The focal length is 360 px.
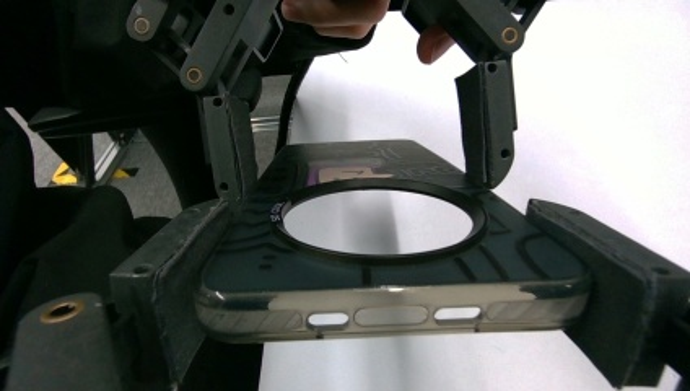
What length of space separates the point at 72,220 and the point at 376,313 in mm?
269

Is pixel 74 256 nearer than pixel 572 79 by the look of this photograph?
Yes

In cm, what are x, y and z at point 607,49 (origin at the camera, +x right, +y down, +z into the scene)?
(28.8, -15.9, 38.4)

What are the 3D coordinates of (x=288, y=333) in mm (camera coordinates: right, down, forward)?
(-11, 27, 69)

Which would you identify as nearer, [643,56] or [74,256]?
[74,256]

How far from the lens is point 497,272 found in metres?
0.071

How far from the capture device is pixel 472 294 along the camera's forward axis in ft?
0.224

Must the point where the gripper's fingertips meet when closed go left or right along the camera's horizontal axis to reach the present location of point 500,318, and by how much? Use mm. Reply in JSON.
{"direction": "right", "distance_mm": 22}

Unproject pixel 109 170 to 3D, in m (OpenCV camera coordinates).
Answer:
(-0.841, -0.089, 1.261)

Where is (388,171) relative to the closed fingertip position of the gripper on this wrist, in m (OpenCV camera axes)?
(0.010, -0.016, 0.037)

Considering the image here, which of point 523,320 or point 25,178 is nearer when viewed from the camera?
point 523,320

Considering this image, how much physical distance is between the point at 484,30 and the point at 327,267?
0.092 metres

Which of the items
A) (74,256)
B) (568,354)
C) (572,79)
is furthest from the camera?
(572,79)

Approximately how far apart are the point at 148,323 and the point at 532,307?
2.87 inches

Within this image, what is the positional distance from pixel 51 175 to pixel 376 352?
161.2 cm

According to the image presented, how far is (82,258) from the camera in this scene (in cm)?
21.4

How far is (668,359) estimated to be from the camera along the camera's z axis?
0.063 metres

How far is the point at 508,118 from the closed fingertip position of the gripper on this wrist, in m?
0.054

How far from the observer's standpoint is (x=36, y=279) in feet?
0.644

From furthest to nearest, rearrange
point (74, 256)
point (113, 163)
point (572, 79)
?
1. point (113, 163)
2. point (572, 79)
3. point (74, 256)

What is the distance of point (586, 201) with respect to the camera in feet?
0.788

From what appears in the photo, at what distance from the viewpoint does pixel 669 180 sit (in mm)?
249

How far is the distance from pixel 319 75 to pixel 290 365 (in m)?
0.295

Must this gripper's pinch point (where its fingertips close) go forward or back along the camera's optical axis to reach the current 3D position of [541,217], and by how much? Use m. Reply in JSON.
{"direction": "back", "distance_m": 0.023}

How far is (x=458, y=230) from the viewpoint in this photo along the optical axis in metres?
0.232

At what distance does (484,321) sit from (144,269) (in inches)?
2.59

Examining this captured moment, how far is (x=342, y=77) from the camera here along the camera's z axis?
1.237 feet
